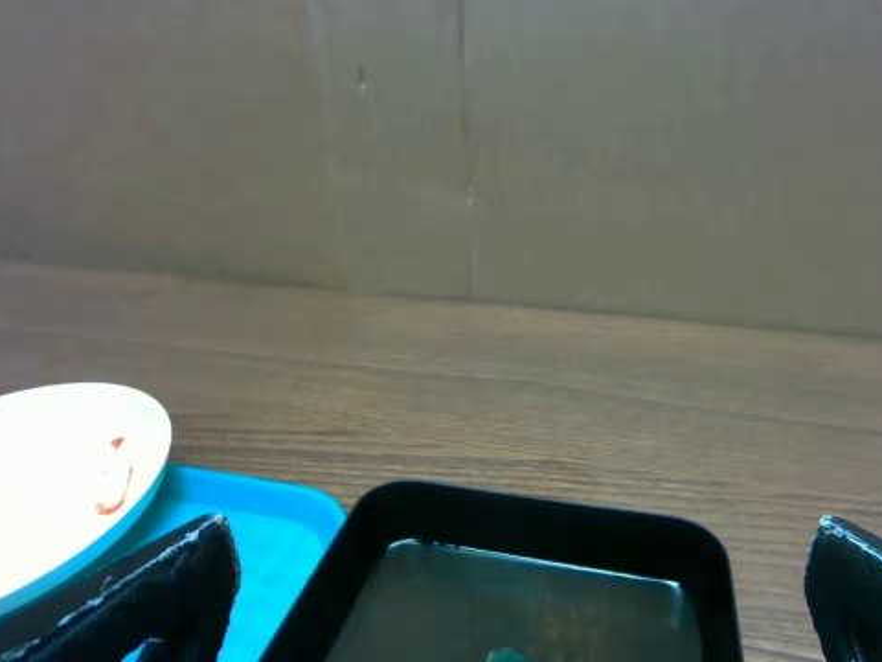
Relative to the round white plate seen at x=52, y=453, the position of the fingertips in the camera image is lower.
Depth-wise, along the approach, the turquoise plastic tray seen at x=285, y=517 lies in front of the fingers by 0.20 meters.
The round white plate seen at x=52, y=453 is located 0.42 meters from the end effector's fingertips.
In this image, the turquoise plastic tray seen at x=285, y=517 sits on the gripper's left.
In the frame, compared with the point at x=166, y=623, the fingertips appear higher.
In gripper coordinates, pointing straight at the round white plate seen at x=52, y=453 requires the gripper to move down.
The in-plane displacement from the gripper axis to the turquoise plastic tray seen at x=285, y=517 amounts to 0.14 meters left and 0.18 meters down.
